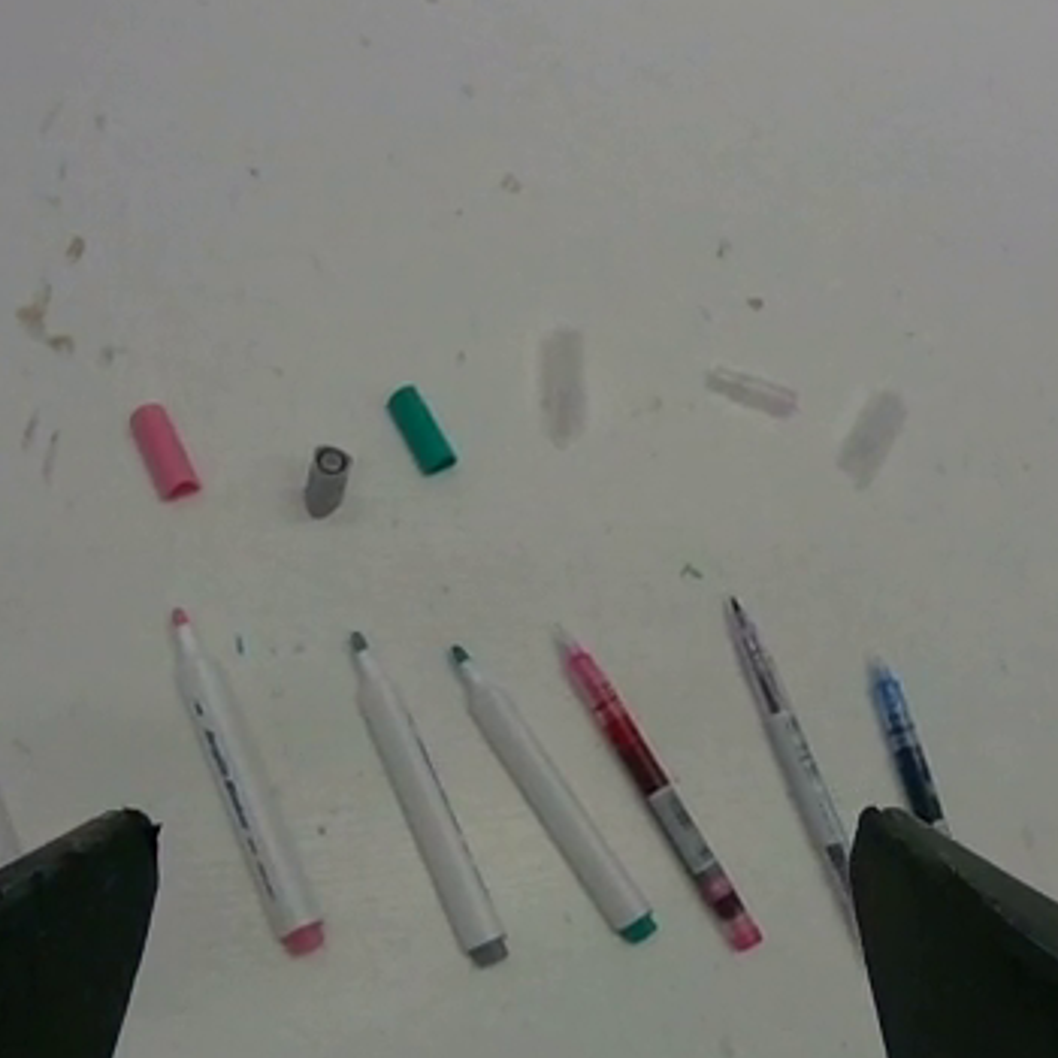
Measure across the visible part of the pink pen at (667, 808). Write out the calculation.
Actual span ≈ 12.2 cm
Endpoints: (559, 630), (751, 945)
Apparent span = √((751 - 559)² + (945 - 630)²) = 369 px
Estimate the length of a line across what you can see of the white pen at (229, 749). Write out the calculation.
Actual span ≈ 11.1 cm
Endpoints: (175, 612), (308, 950)
Apparent span = √((308 - 175)² + (950 - 612)²) = 363 px
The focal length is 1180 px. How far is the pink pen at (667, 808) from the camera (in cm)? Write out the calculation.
Distance from the camera = focal length · actual span / apparent span = 1180 · 12.2 / 369 = 39.0 cm
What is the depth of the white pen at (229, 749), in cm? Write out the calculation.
Distance from the camera = focal length · actual span / apparent span = 1180 · 11.1 / 363 = 36.1 cm
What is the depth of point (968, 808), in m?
0.430
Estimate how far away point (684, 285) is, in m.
0.470
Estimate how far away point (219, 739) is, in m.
0.353
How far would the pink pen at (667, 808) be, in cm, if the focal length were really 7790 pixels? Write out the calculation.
Distance from the camera = focal length · actual span / apparent span = 7790 · 12.2 / 369 = 257.6 cm
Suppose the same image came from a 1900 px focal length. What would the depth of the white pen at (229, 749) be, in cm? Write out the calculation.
Distance from the camera = focal length · actual span / apparent span = 1900 · 11.1 / 363 = 58.1 cm
